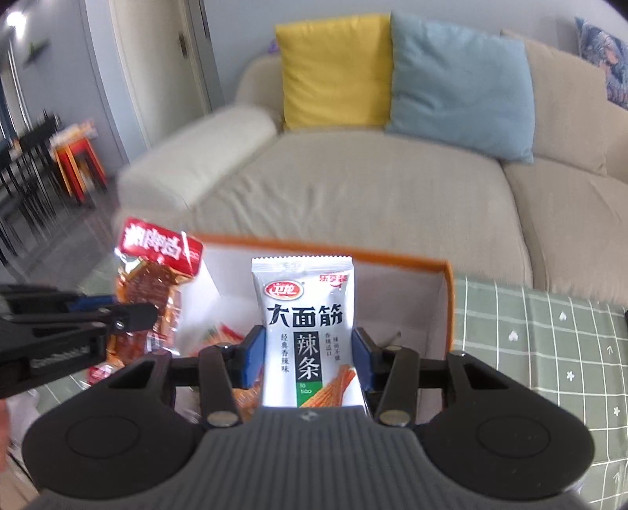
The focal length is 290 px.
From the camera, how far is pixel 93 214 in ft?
5.776

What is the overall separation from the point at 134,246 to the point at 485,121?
827mm

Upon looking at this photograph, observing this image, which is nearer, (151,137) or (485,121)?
(485,121)

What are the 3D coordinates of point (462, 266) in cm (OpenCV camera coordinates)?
(23.7, 0.3, 41.5)

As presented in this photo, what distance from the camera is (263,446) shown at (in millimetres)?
47

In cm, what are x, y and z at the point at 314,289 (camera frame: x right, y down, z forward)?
(0.2, 1.3, 15.4)

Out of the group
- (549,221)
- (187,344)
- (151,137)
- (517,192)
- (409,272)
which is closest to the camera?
(409,272)

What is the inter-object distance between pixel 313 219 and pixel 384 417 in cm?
48.9

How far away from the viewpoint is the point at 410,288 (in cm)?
29.1

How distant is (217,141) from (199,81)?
7.087ft

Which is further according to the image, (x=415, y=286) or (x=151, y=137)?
(x=151, y=137)

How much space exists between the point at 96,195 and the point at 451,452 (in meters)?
2.774

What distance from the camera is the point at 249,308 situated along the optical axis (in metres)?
0.392

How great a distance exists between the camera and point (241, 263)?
0.345 metres

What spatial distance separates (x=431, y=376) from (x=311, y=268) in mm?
91

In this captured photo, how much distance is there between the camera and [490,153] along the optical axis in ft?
2.122

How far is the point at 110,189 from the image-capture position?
1976mm

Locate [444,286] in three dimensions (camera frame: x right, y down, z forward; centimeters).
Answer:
(12.7, 2.0, 25.7)

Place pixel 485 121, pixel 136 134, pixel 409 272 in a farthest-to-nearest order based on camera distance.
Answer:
pixel 136 134
pixel 485 121
pixel 409 272

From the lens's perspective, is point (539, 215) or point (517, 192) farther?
point (517, 192)

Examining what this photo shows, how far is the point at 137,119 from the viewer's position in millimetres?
1774

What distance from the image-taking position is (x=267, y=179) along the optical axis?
2.156ft

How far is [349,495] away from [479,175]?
2.342ft
